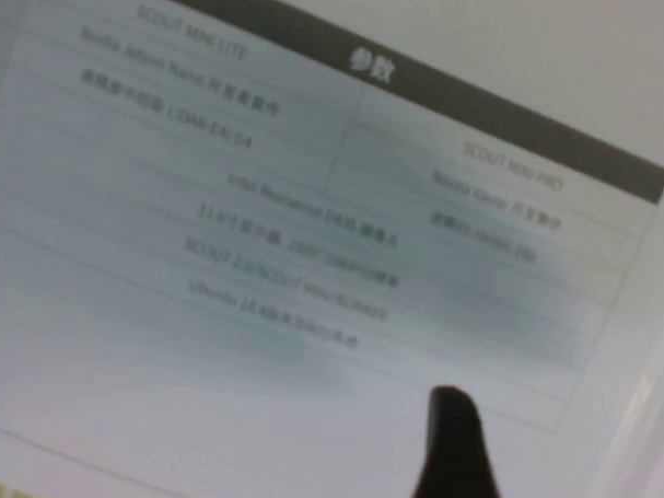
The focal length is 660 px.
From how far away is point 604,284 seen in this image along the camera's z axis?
0.493ft

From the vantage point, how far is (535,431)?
15.4 cm

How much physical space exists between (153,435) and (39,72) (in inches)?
3.40

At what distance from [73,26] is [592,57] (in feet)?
0.372

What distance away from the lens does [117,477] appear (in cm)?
15.8

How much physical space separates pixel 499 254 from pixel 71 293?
9.8cm

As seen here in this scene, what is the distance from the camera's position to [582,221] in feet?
0.489

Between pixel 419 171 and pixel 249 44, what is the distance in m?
0.047

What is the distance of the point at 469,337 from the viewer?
15.2cm

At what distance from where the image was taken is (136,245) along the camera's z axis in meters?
0.152

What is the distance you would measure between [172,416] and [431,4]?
11.0cm

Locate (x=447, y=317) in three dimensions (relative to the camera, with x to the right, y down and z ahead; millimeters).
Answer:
(27, 16, 152)

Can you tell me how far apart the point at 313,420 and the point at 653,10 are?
117 millimetres

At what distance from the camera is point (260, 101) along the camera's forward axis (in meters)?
0.149

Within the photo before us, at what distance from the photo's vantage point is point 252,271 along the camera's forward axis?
0.152 m

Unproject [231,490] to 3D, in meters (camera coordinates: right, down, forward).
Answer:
(-0.024, 0.057, 0.157)

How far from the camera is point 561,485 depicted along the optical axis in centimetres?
15.5

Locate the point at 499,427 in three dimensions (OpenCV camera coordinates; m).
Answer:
(0.039, 0.042, 0.155)
